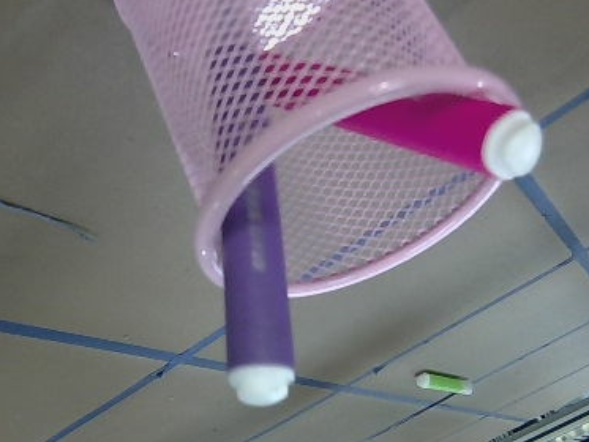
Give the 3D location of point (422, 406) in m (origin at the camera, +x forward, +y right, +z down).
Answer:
(0.866, 0.154, 0.222)

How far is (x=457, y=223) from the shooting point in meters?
0.220

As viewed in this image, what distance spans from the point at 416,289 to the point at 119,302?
0.770 ft

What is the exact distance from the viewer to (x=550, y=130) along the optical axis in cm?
40.7

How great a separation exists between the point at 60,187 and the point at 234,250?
156mm

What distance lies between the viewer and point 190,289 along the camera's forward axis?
0.405 m

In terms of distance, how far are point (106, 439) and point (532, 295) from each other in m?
0.385

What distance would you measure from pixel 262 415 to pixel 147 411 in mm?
148

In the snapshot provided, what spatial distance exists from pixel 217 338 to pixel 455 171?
29.0cm

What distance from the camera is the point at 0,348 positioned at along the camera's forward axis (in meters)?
0.380

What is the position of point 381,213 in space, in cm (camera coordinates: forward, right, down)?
(23.2, 2.7, -0.2)

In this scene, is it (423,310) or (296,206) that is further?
(423,310)

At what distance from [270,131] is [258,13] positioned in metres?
0.038

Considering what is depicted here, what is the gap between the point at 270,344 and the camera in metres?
0.144

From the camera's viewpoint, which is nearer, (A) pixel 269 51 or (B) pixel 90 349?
(A) pixel 269 51

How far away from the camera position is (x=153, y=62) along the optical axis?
20.3 centimetres

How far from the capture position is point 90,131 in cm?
27.4

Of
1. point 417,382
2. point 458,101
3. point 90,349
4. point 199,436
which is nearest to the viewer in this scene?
point 458,101

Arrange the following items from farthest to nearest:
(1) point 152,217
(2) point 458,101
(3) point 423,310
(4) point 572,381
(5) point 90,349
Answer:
(4) point 572,381 → (3) point 423,310 → (5) point 90,349 → (1) point 152,217 → (2) point 458,101

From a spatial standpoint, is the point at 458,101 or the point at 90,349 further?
the point at 90,349

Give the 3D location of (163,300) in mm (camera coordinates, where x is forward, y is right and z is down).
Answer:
(404, -73, 44)

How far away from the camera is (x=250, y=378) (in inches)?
5.51

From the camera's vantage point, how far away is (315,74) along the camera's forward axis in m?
0.167
